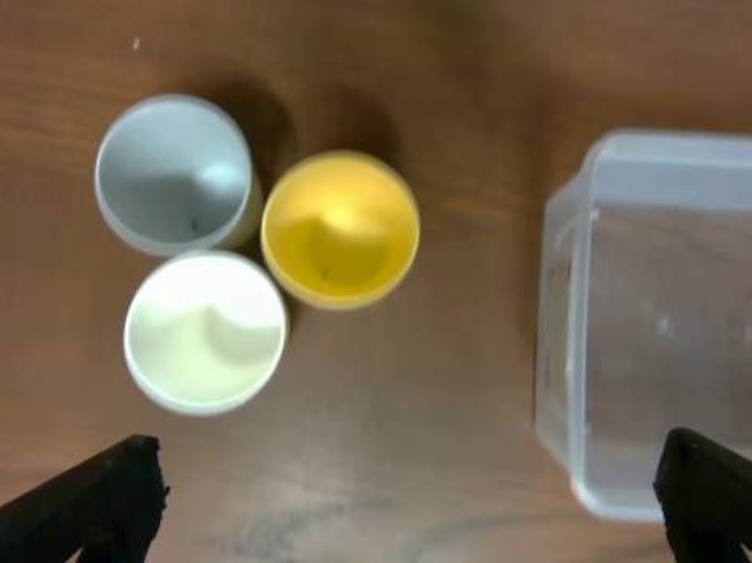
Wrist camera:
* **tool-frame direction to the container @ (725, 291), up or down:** down
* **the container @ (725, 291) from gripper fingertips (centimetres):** 34.8
